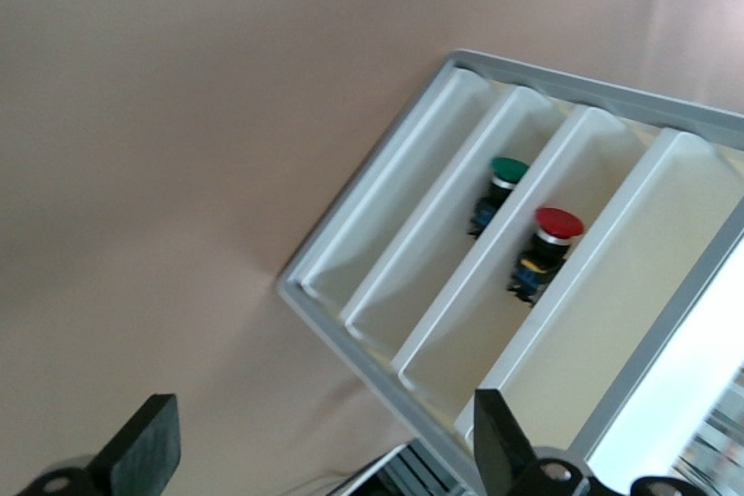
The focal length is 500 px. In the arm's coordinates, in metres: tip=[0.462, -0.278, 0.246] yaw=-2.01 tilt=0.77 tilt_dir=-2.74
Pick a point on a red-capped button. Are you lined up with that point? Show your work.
Red-capped button: pixel (556, 221)
Spot straight below the gripper: (124, 145)
Offset right in the picture ~ 0.260 m
Offset up in the picture ~ -0.078 m
Picture right, in the arm's axes = (cos(yaw), sin(yaw)) = (cos(-2.01), sin(-2.01)) = (-0.425, -0.905)
Picture up, in the arm's axes = (-sin(yaw), cos(yaw)) = (0.905, -0.425)
Move = offset right * picture right + offset up * picture up = 0.260 * (-0.425, -0.905) + (-0.078) * (0.905, -0.425) = (-0.181, -0.202) m
Goal = tip + move = (0.462, -0.278) + (-0.181, -0.202) = (0.281, -0.480) m
Distance to move = sqrt((-0.181)**2 + (-0.202)**2) = 0.271 m
Lined up (within 0.02 m)? 0.271 >= 0.02, so no
